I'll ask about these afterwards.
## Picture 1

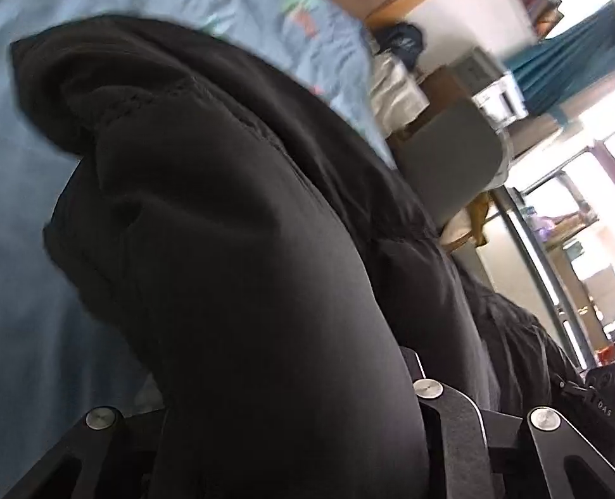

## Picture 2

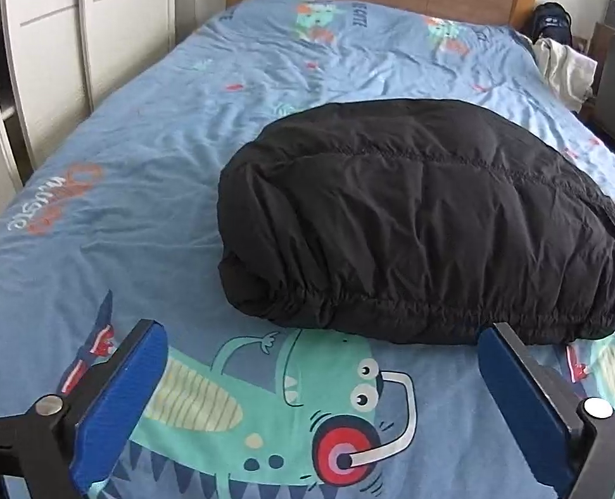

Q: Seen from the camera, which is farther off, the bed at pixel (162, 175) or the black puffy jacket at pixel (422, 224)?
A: Of the bed at pixel (162, 175) and the black puffy jacket at pixel (422, 224), the one with the larger depth is the bed.
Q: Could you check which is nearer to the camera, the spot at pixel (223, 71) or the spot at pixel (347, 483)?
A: Of the spot at pixel (347, 483) and the spot at pixel (223, 71), the one nearer the lens is the spot at pixel (347, 483).
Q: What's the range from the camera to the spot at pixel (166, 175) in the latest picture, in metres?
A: The image puts the spot at pixel (166, 175) in the latest picture at a depth of 0.62 m.
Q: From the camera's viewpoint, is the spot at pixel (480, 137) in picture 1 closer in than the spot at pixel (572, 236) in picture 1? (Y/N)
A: Y.
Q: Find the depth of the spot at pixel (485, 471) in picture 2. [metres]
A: The spot at pixel (485, 471) in picture 2 sits 0.31 m from the camera.
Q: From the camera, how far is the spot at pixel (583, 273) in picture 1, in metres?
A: The depth of the spot at pixel (583, 273) in picture 1 is 1.69 m.
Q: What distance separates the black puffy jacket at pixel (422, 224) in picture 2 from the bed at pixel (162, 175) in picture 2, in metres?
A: The real-world distance between the black puffy jacket at pixel (422, 224) in picture 2 and the bed at pixel (162, 175) in picture 2 is approximately 0.45 m.
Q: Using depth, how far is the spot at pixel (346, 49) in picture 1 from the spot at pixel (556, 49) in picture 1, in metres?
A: The Euclidean distance from the spot at pixel (346, 49) in picture 1 to the spot at pixel (556, 49) in picture 1 measures 1.50 m.
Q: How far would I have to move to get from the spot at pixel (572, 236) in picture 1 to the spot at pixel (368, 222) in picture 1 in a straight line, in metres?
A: The estimated distance from the spot at pixel (368, 222) in picture 1 to the spot at pixel (572, 236) in picture 1 is 2.13 m.
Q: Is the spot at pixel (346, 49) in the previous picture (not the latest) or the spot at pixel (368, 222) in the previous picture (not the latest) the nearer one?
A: Of the spot at pixel (346, 49) in the previous picture (not the latest) and the spot at pixel (368, 222) in the previous picture (not the latest), the lower depth value goes to the spot at pixel (368, 222) in the previous picture (not the latest).
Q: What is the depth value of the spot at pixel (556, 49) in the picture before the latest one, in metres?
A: The camera sees the spot at pixel (556, 49) in the picture before the latest one at a depth of 1.77 m.
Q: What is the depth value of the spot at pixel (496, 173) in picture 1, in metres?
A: In camera coordinates, the spot at pixel (496, 173) in picture 1 has a depth of 1.36 m.
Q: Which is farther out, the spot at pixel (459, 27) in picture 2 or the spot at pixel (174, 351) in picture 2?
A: Seen from the camera, of the spot at pixel (459, 27) in picture 2 and the spot at pixel (174, 351) in picture 2 the further one is the spot at pixel (459, 27) in picture 2.
